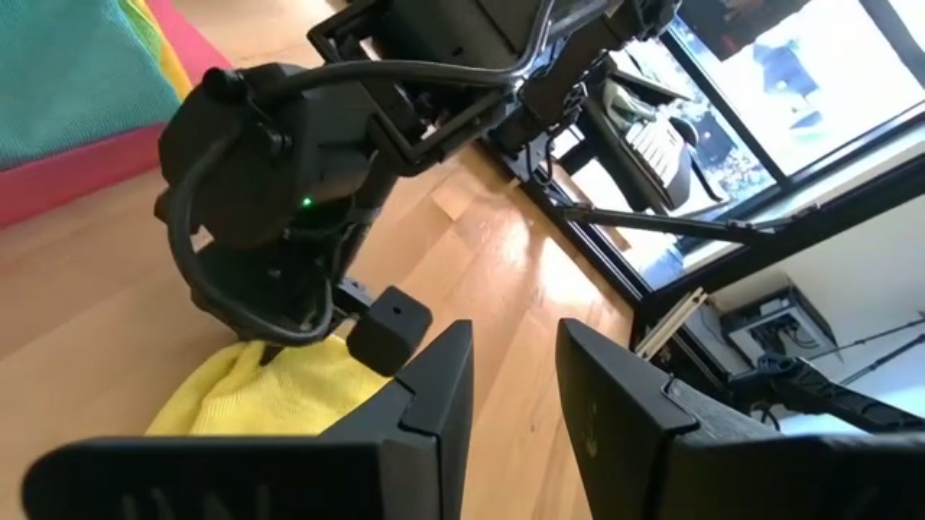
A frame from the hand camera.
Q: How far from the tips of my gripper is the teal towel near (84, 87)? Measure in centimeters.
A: Around 32.9cm.
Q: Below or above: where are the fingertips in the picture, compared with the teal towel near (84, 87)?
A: Below.
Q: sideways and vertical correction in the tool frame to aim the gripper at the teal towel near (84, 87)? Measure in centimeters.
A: Left by 24.7cm and up by 6.1cm.
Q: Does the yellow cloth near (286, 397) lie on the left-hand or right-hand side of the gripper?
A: Left.
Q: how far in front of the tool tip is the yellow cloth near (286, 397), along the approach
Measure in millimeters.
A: Around 197mm.
